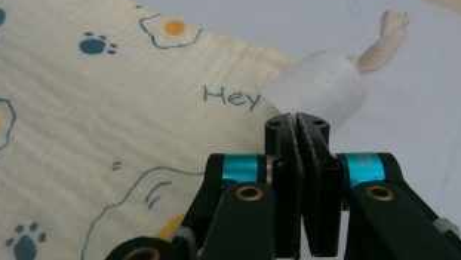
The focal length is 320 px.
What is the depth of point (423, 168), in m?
0.15
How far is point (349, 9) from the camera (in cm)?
21.5
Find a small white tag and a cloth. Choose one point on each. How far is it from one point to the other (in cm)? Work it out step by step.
Small white tag: pixel (319, 89), depth ≈ 14.1 cm
Cloth: pixel (100, 92), depth ≈ 17.2 cm
Offset in the image plane ≈ 11.2 cm
Depth offset = 17.2 - 14.1 = 3.1 cm
Distance = sqrt(offset in the image plane^2 + depth offset^2) = sqrt(11.2^2 + 3.1^2) = 11.6 cm
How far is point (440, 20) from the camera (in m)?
0.21
